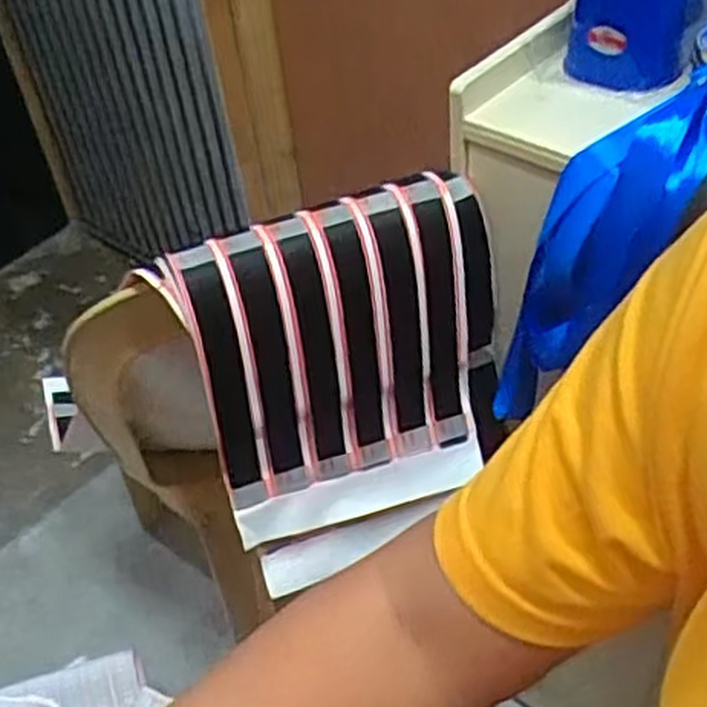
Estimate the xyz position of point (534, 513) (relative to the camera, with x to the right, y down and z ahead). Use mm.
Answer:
(70, 62, 347)

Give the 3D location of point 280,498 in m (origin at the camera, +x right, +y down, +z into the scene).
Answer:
(-0.058, 0.115, 0.707)

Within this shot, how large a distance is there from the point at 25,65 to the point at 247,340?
5.237 ft

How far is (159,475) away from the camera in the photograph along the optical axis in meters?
0.93

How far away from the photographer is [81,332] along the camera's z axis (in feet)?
2.22

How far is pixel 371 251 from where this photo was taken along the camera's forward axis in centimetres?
66.0

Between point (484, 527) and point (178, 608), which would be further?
point (178, 608)

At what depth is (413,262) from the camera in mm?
680

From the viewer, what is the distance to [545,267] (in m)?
0.63

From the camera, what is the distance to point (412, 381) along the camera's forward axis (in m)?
0.72

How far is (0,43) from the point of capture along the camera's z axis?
1.89 m

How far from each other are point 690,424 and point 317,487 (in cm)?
45.4

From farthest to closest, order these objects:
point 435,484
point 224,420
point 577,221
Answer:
point 435,484 > point 224,420 > point 577,221

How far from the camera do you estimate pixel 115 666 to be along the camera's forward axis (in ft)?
3.85

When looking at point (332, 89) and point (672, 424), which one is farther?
point (332, 89)

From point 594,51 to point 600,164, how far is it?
120 millimetres

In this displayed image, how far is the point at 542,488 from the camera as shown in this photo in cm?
34.5

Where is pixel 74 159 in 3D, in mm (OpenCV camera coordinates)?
(-737, -510, 2345)

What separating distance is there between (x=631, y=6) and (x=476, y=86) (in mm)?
120

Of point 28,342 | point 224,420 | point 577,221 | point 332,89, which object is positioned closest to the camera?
point 577,221

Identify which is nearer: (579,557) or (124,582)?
(579,557)

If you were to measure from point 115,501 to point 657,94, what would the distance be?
106.0cm

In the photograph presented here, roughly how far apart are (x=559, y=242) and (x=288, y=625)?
1.096 ft
